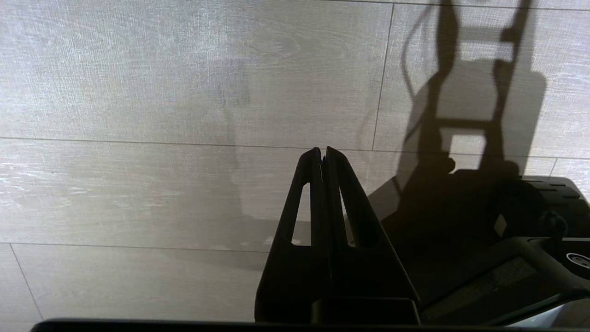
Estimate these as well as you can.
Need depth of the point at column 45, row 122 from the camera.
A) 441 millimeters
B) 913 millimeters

A)

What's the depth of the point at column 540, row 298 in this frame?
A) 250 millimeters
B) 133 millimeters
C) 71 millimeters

A)

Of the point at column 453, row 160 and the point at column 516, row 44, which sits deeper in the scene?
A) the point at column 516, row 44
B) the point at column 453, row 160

B)

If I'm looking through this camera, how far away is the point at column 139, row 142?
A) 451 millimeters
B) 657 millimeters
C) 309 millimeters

A)

